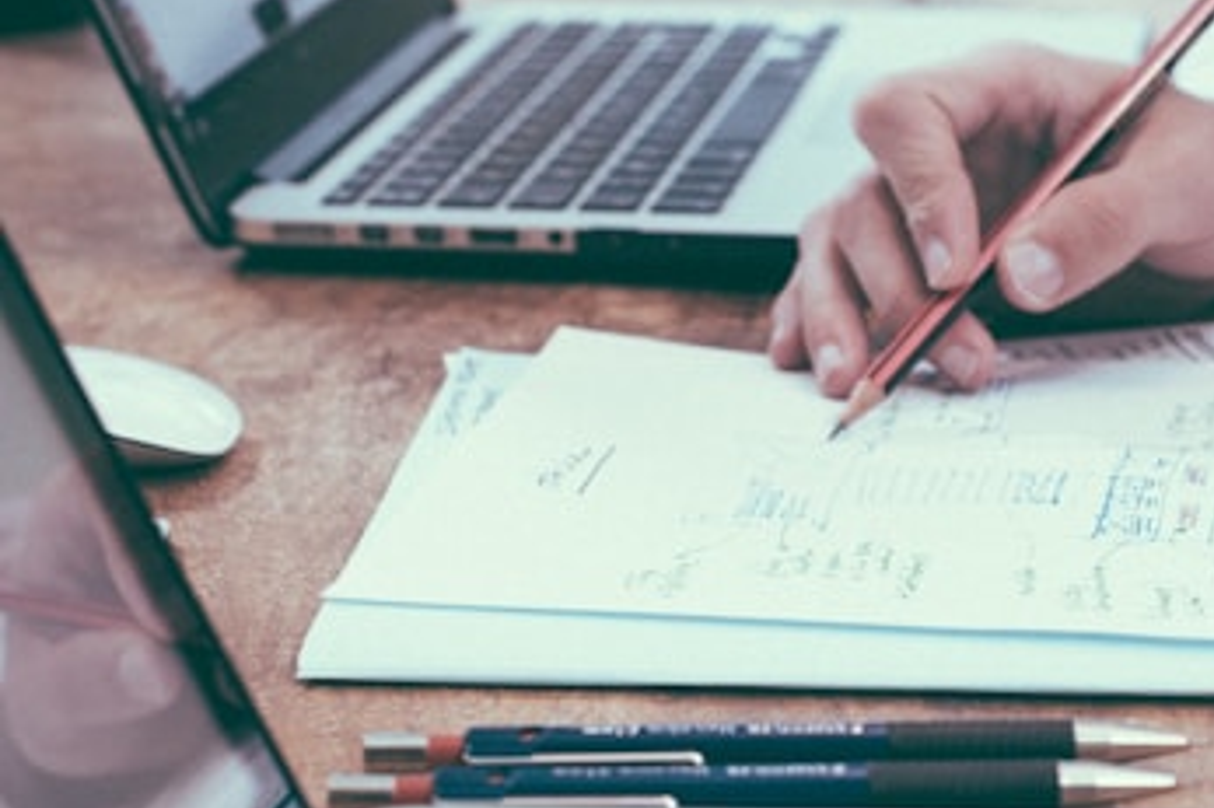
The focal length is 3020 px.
Q: I need to know which of the pen seen at (x=764, y=785) and the pencil seen at (x=1044, y=190) is farther from the camera.
A: My answer is the pencil.
Q: How far does the handwritten note seen at (x=1068, y=505) lie from the point of view of this shot, in metres?
A: Around 0.577 meters.
Q: Quick one: depth of the surface at (x=421, y=218), in metres?
A: 0.703 meters or so.
Q: Is the surface at (x=355, y=187) nearer to the point the photo was taken from than the surface at (x=355, y=494)? Yes or no?
A: no
Q: Tell me the distance between the camera and the surface at (x=176, y=466). (in metres)
A: The surface at (x=176, y=466) sits about 0.614 meters away.
Q: How far is the handwritten note seen at (x=1068, y=505) away from the pen seen at (x=764, y=785), in metres?
A: The distance is about 0.104 meters.
Q: Give me the direct distance from the pencil seen at (x=1044, y=190) to the surface at (x=421, y=218). (in metres)
A: Around 0.153 meters.
